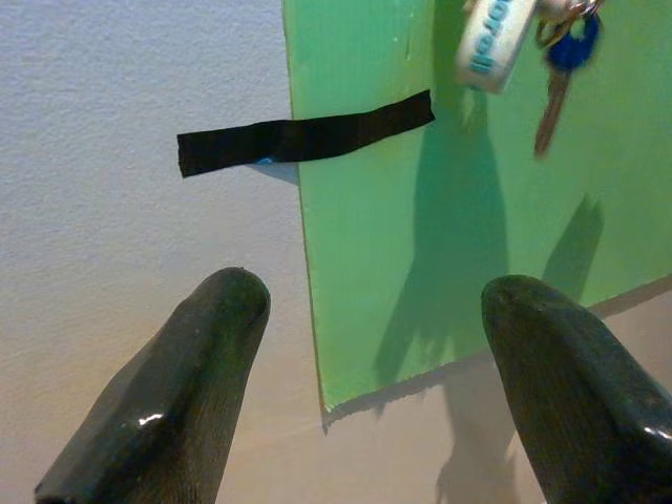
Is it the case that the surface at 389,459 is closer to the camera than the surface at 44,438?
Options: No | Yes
No
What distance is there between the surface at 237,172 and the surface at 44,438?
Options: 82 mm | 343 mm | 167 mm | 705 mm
167 mm
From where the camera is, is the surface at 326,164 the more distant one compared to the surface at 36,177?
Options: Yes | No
Yes
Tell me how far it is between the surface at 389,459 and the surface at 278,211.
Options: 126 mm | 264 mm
264 mm
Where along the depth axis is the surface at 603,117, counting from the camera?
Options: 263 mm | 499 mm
263 mm
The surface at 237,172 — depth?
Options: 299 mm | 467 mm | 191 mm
191 mm
